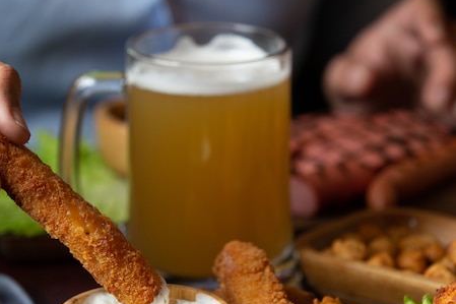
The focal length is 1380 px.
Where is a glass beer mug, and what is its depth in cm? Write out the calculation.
Pixel: (198, 141)
Endpoints: (188, 25), (210, 276)
Span in the image = sqrt((210 - 188)**2 + (276 - 25)**2) = 252 px
Real span ~ 15.0 cm
Depth = focal length * real span / span in the image = 1380 * 15.0 / 252 = 82.1 cm
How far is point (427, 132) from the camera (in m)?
1.074
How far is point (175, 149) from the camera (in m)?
0.820
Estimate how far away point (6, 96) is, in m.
0.683
